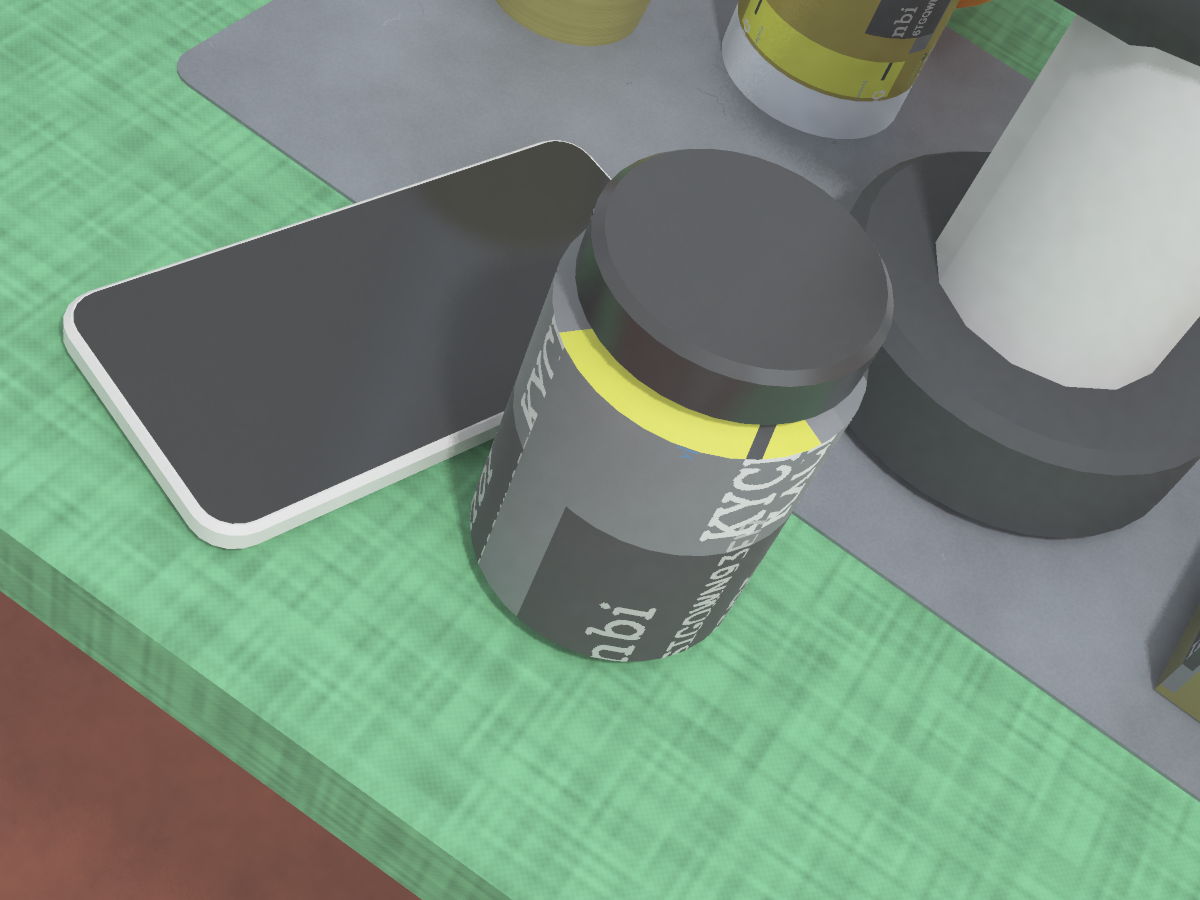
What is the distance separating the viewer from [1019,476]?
1.278 feet

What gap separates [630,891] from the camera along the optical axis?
0.325 meters

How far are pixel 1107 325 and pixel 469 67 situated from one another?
0.192 m

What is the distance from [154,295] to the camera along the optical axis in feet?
1.216

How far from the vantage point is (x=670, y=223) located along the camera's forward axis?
0.297 metres

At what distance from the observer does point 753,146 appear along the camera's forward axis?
47.5 cm

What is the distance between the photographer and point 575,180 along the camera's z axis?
0.433m

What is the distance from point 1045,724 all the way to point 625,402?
149mm

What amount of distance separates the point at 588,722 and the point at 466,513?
5.7 cm

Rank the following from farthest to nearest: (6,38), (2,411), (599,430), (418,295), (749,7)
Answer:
1. (749,7)
2. (6,38)
3. (418,295)
4. (2,411)
5. (599,430)

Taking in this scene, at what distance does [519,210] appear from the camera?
1.378 feet

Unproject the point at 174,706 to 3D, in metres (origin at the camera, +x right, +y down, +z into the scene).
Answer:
(-0.090, 0.054, 0.346)

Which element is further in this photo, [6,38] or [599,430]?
[6,38]

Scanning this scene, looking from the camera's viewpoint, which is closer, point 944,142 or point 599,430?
point 599,430

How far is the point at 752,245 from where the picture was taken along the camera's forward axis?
11.78 inches

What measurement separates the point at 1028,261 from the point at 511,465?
135 mm

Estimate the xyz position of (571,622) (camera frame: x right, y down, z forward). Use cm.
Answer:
(-0.6, 3.6, 34.1)
